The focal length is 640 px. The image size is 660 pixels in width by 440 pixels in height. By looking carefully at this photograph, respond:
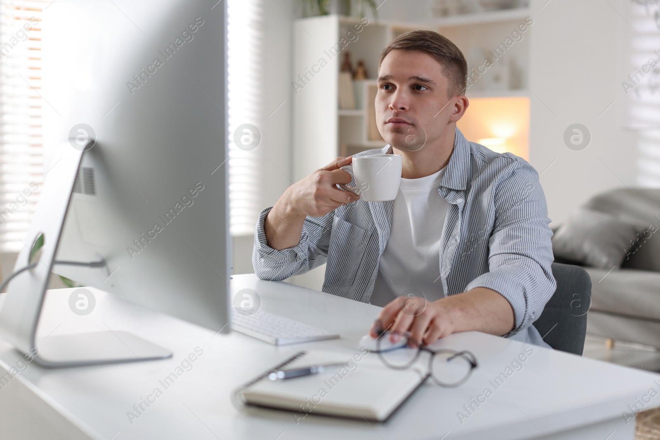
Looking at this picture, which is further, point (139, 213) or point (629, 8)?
point (629, 8)

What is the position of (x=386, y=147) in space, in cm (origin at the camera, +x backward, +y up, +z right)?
(-184, 21, 16)

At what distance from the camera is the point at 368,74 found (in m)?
4.46

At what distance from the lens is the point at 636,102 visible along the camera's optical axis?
12.5 feet

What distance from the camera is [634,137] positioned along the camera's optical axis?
3.84 m

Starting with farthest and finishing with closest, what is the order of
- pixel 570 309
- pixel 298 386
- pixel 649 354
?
1. pixel 649 354
2. pixel 570 309
3. pixel 298 386

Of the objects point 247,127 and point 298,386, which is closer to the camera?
point 298,386

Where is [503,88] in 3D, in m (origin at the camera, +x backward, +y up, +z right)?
(-4.31, 0.88, 1.16)

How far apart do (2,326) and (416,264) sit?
38.3 inches

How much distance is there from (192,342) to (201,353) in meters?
0.07

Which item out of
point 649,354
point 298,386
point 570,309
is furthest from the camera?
point 649,354

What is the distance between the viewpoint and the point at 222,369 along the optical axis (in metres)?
0.90

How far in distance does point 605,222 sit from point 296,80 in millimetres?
2212

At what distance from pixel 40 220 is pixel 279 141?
3.56 m

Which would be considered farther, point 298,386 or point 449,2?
point 449,2

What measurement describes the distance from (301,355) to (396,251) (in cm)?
78

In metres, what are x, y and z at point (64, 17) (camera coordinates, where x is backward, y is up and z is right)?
(-1.01, 0.32, -0.41)

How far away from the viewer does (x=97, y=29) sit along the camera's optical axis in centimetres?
93

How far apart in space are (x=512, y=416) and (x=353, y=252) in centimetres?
98

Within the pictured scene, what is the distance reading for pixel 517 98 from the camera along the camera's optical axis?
443cm

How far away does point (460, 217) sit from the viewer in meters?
1.57

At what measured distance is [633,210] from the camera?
3617mm

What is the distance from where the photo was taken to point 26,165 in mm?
3465
